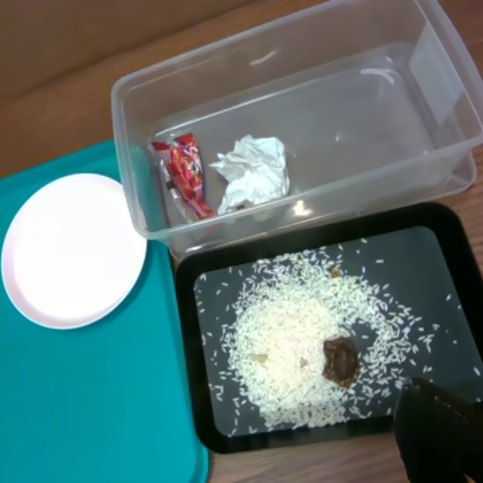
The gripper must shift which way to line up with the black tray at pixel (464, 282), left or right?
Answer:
right
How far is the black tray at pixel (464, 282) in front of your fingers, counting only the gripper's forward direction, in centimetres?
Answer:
27.3
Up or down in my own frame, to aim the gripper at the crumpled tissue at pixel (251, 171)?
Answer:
down
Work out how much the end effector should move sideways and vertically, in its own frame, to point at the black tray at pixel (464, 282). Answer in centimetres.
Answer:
right 25.3 / down 12.8
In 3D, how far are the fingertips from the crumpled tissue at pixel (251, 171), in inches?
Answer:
14.4
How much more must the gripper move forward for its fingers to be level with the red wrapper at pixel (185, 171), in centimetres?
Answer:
41.2
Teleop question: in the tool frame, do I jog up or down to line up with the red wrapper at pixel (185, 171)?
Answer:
down
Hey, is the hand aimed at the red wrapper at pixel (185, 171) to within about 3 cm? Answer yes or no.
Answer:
no
